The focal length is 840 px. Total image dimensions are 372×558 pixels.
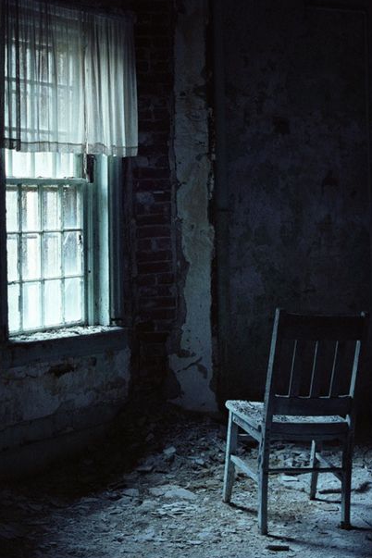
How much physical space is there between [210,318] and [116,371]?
2.33ft

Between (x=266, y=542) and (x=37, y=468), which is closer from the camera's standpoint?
(x=266, y=542)

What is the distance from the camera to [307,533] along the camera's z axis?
3.94 m

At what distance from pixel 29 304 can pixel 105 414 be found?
0.88 meters

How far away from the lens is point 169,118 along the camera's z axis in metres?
5.27

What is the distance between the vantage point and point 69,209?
5049 millimetres

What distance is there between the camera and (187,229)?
5.36m

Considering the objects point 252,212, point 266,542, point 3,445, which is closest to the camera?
point 266,542

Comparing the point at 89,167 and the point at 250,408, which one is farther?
the point at 89,167

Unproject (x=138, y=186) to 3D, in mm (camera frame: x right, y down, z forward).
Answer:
(-300, -582, 5249)

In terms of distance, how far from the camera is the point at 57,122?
471 cm

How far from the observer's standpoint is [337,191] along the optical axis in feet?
18.9

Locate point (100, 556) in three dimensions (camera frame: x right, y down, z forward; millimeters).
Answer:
(-378, 1226, 3706)

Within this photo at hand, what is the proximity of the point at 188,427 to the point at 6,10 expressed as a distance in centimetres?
268

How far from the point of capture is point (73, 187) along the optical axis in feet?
16.6

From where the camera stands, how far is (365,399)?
231 inches

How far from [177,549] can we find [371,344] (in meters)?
2.58

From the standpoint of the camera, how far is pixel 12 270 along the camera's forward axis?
4730 millimetres

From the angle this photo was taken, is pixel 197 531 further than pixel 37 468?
No

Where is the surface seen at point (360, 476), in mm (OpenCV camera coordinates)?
(995, 1125, 4779)

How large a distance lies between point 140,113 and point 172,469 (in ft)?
7.14

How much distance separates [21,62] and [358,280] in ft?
8.99

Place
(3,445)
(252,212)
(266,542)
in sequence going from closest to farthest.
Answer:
1. (266,542)
2. (3,445)
3. (252,212)
